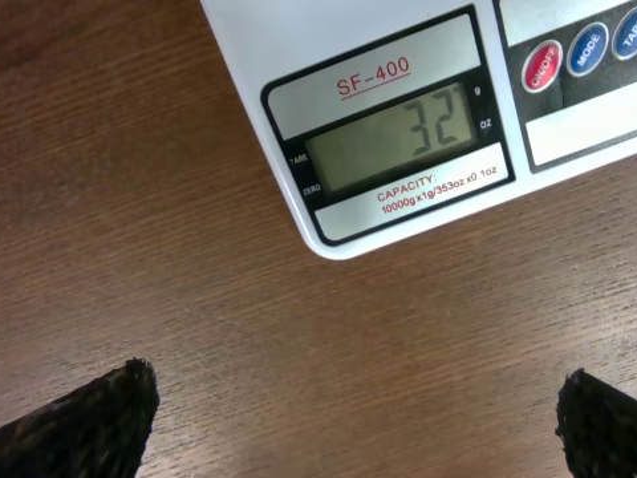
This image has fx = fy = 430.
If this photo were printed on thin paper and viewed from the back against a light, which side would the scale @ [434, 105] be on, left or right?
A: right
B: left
B
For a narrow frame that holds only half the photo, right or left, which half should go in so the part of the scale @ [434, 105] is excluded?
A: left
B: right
A
